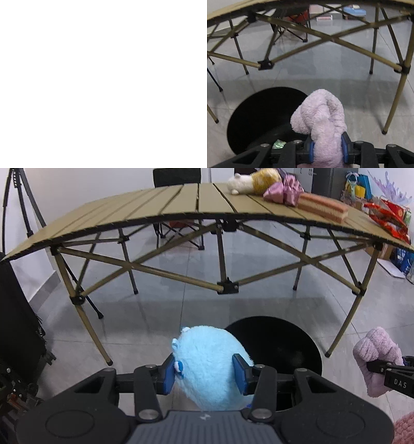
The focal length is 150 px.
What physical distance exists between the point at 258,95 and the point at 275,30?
0.250 m

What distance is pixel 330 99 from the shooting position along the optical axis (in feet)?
0.440

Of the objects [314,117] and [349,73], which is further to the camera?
[349,73]

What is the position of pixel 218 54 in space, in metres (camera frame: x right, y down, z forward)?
(-0.295, -0.099, 0.414)

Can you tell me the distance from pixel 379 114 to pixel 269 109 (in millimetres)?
471

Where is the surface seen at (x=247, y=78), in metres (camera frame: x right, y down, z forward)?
(-0.429, -0.047, 0.962)

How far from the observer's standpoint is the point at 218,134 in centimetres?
62.0

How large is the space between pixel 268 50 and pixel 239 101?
1.513 ft

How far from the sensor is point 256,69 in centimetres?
103.1

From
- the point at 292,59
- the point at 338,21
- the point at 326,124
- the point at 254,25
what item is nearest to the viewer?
the point at 326,124

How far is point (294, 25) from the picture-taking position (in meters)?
0.334

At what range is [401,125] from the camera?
1.805 feet

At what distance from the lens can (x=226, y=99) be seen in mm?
819

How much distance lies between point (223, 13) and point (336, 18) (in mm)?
1779

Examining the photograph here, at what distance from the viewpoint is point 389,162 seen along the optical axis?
0.069 m

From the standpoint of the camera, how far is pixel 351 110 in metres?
0.655

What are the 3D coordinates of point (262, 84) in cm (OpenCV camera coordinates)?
(-28.8, -0.4, 88.7)

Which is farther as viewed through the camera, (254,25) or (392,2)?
(254,25)

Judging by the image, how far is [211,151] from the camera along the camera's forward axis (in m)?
0.546

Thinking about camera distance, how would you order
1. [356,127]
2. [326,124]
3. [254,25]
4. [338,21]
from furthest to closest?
[254,25] → [338,21] → [356,127] → [326,124]

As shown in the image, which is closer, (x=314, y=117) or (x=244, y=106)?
(x=314, y=117)

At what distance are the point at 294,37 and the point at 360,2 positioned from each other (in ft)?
4.134

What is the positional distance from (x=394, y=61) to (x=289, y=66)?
737 millimetres
